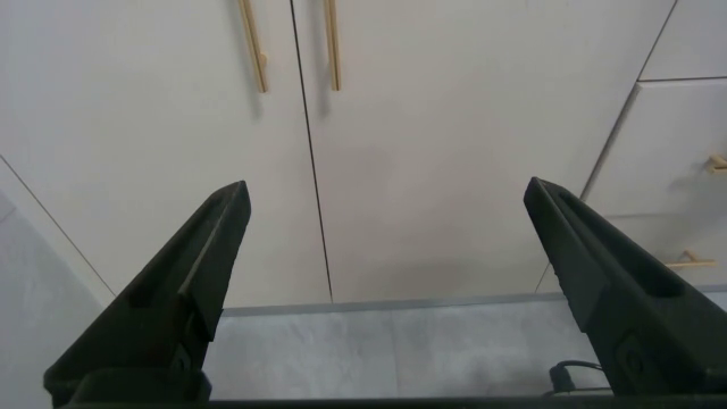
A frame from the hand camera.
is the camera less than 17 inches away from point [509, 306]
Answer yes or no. no
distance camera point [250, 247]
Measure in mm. 574
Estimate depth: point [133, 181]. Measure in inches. 19.1
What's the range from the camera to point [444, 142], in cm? 45.7
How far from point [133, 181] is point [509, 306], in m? 0.726
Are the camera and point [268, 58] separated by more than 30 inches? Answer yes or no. no
